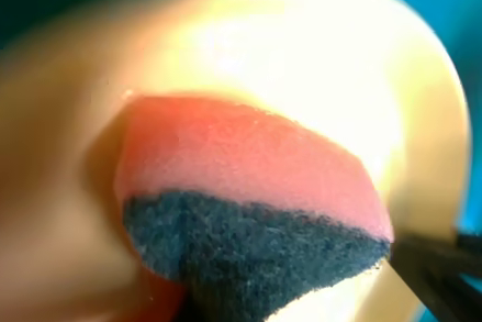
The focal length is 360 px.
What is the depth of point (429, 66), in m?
0.124
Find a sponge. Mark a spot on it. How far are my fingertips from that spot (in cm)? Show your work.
Where the fingertips would meet: at (211, 303), depth: about 9.5 cm
Sponge: at (256, 220), depth: about 7.8 cm
Forward = object depth - fingertip depth = 7.8 - 9.5 = -1.7 cm
Right of the fingertips: about 1.0 cm
Down from the fingertips: about -2.4 cm
Total distance = sqrt(forward^2 + right^2 + down^2) = sqrt((-1.7)^2 + 1.0^2 + (-2.4)^2) = 3.1 cm
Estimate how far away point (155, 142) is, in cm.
7.7
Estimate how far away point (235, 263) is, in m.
0.079
